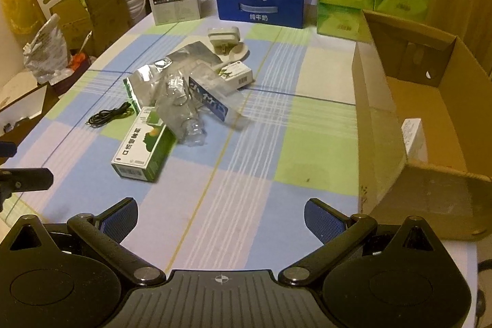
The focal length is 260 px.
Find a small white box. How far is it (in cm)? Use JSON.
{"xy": [236, 74], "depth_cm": 41.2}
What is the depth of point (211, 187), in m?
0.30
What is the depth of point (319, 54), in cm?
47.5
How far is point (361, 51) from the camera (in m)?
0.34
